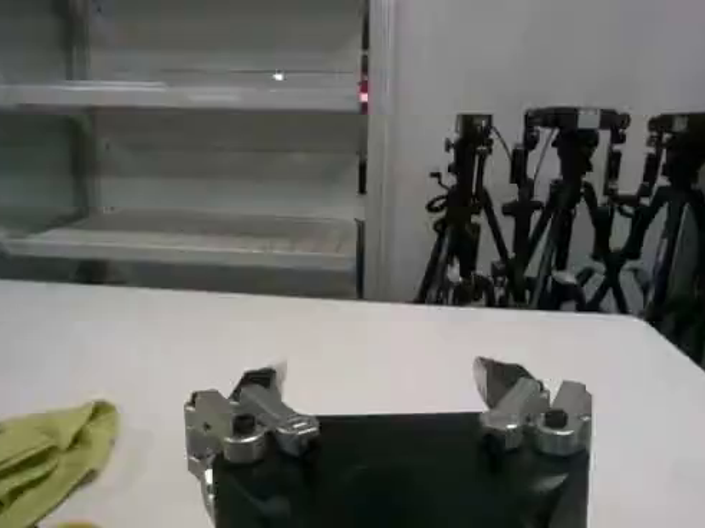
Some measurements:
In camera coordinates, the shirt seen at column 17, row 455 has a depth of 0.34 m.
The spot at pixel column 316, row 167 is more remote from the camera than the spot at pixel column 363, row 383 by 1.01 m.
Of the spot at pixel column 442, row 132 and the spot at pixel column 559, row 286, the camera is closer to the spot at pixel column 559, row 286.
